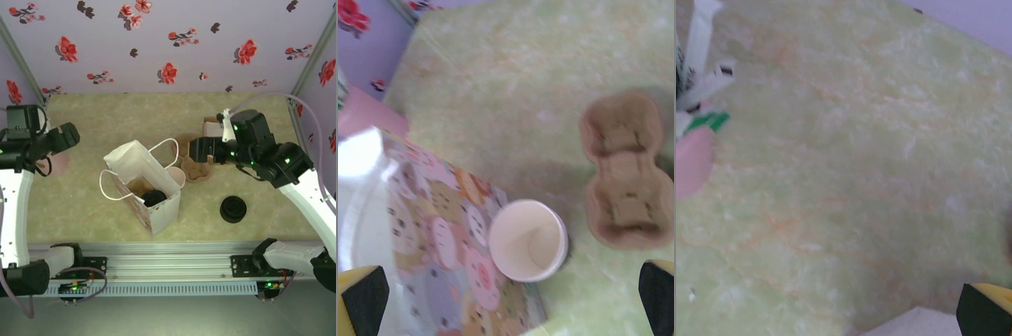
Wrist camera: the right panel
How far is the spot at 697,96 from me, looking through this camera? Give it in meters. 0.229 meters
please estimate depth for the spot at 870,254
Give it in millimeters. 418 millimeters
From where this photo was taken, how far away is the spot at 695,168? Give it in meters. 0.300 meters
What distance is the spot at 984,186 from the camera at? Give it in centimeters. 51.1 centimeters
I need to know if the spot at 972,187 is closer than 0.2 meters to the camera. No
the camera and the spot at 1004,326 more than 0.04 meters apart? Yes
